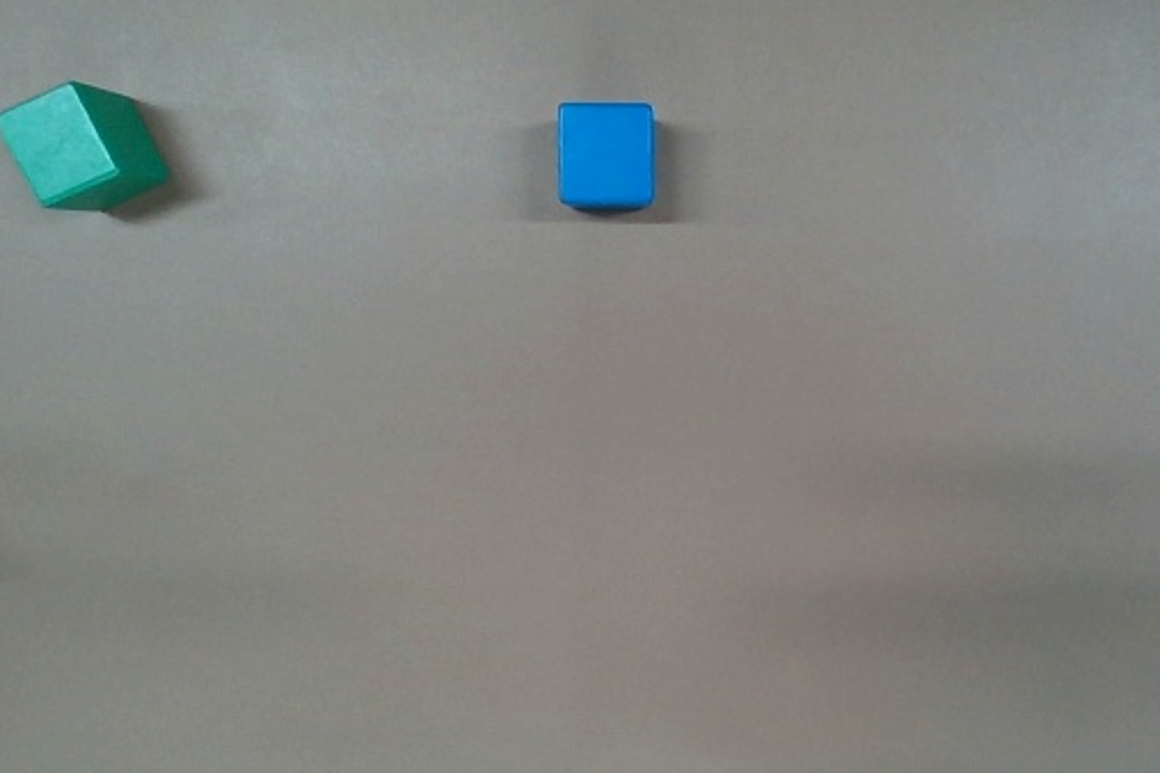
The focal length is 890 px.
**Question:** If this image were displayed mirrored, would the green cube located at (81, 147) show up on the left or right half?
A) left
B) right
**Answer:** B)

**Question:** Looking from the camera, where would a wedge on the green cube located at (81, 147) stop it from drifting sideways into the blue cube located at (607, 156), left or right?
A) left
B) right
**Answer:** B)

